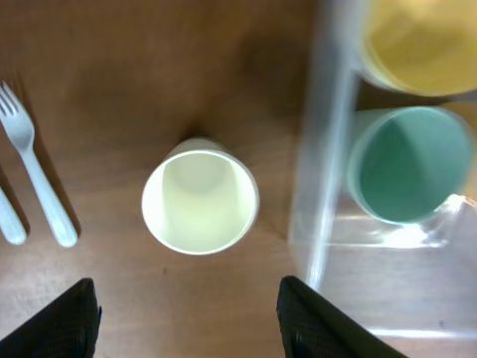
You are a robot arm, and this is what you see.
how far do the fingers have to go forward to get to the green cup at (419, 128)
120 mm.
How should I move — left/right, up/down — so the gripper aims at the green cup at (419, 128)?
Right: 140 mm; up: 14 mm.
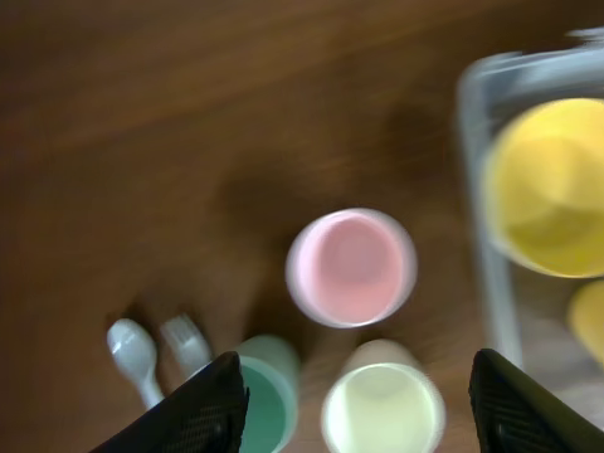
how far do the fingers have to go forward to get to the spoon at (132, 350)
201 mm.
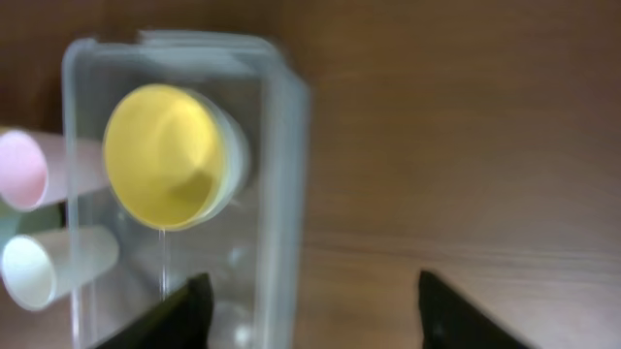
how far do the fingers have to go forward to get to the container at (240, 246)
197 mm.
